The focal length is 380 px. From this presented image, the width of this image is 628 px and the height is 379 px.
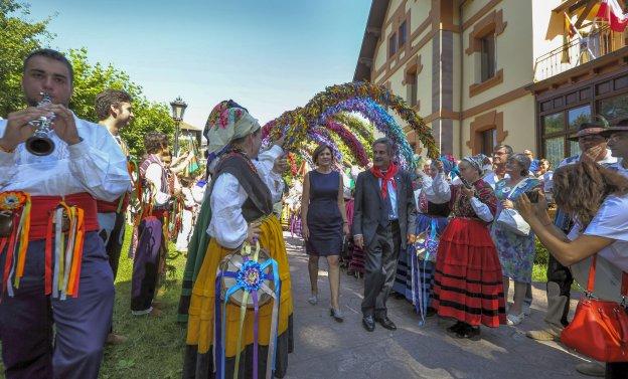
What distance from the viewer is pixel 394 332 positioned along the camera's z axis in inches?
155

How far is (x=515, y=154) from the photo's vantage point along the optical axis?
13.9 ft

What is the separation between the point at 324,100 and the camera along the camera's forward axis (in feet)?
15.3

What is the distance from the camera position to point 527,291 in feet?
15.2

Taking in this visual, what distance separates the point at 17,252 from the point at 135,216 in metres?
2.74

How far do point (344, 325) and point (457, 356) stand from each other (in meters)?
1.18

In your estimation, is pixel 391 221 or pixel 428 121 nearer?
pixel 391 221

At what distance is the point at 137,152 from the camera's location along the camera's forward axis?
69.6 ft

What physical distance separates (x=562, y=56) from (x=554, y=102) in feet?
4.39

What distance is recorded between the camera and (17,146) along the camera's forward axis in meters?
1.71

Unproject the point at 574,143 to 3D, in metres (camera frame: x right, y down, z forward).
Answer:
(6.59, -1.17, 9.72)

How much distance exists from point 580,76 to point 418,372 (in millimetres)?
9471

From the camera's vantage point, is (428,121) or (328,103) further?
(428,121)

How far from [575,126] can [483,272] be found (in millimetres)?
7846

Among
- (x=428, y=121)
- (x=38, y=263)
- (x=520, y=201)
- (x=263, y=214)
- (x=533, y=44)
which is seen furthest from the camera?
(x=428, y=121)

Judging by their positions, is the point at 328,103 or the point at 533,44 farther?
the point at 533,44

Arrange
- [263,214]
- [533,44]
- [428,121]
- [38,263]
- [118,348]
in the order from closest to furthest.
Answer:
[38,263], [263,214], [118,348], [533,44], [428,121]

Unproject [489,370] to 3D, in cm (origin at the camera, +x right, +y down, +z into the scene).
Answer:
(144, 148, 315)

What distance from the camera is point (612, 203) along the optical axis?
2.02m

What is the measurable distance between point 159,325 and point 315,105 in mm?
2968

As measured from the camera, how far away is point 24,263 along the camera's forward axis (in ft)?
5.79

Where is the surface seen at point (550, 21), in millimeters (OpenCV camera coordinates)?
(6459, -4600, 10508)

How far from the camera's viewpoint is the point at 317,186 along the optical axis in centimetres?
475
